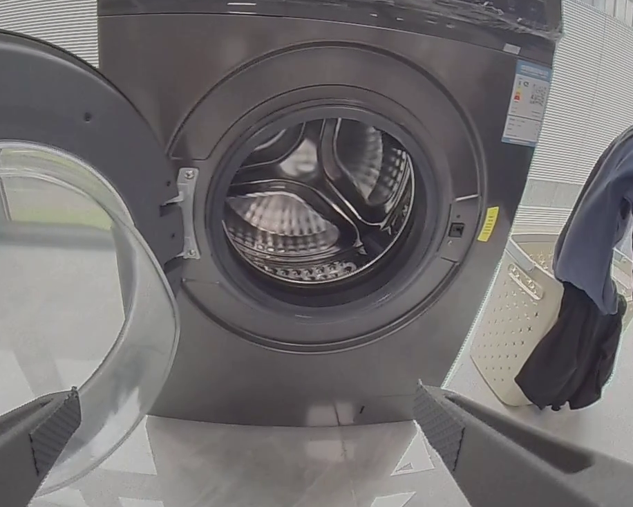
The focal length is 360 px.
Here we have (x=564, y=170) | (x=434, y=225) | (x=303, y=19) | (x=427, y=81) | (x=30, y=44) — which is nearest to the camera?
(x=30, y=44)

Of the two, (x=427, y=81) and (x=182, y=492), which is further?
(x=182, y=492)

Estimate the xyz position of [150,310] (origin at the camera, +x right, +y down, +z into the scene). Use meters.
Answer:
(-0.146, 0.054, 0.297)

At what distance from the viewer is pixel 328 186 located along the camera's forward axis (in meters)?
0.757

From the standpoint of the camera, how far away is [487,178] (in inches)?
18.88

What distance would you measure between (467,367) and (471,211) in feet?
1.937

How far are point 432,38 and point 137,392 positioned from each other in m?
0.493

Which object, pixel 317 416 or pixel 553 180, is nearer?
pixel 317 416

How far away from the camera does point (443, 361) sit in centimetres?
65.8

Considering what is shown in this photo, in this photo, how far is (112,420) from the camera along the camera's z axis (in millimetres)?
284

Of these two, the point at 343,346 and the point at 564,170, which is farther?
the point at 564,170

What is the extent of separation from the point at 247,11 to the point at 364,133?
17.11 inches

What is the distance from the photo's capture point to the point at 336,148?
0.724 m

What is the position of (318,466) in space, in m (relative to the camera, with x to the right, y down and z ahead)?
(0.016, 0.407, 0.644)

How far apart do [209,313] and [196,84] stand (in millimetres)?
331

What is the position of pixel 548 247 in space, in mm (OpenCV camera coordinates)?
(619, -4, 897)

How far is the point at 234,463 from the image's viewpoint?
2.016 feet

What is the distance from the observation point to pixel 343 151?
2.401ft

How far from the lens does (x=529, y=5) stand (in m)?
0.362

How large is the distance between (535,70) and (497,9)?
0.103 m

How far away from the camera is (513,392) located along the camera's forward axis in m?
0.789

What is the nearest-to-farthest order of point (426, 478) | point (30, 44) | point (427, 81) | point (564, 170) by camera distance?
point (30, 44) → point (427, 81) → point (426, 478) → point (564, 170)

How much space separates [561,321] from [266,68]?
68.5cm
